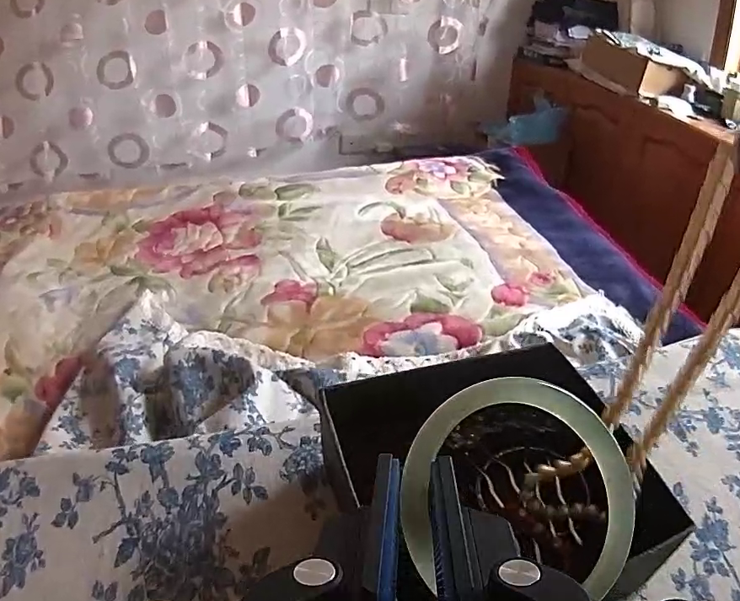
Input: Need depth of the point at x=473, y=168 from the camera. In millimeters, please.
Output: 1381 millimeters
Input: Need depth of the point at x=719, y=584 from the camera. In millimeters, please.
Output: 192 millimeters
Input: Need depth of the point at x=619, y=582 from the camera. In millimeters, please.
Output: 169 millimeters
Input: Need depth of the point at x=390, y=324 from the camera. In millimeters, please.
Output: 809 millimeters
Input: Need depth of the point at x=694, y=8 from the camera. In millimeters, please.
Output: 1479 millimeters
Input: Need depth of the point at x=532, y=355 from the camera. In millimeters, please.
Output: 259 millimeters
